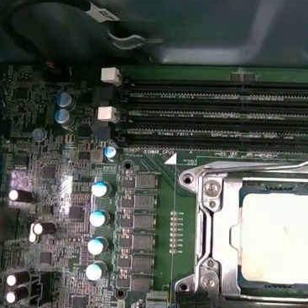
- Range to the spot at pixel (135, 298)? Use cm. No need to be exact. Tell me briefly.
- 17 centimeters from the camera.
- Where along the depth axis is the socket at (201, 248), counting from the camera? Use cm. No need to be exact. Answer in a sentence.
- It's about 16 centimeters away.
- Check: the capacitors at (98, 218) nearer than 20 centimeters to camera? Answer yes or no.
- yes
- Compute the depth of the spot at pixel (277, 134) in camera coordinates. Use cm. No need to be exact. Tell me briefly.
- Estimated at 17 centimeters.
